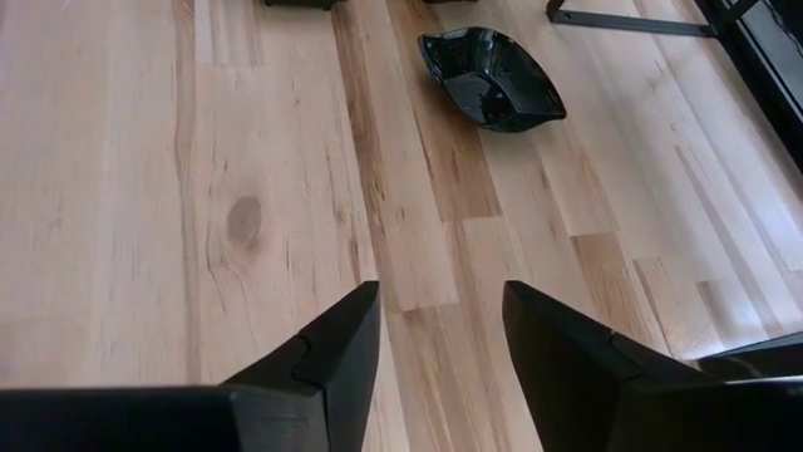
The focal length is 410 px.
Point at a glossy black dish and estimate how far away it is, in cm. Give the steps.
Pixel: (497, 86)
Opposite edges: (452, 30), (532, 127)
Apparent span = √((532 − 452)² + (127 − 30)²) = 126 px
Real span ≈ 8.7 cm
Depth = focal length × real span / apparent span = 410 × 8.7 / 126 = 28.3 cm
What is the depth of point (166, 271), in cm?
19.4
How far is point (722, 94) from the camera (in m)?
0.38
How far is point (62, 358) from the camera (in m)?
0.17
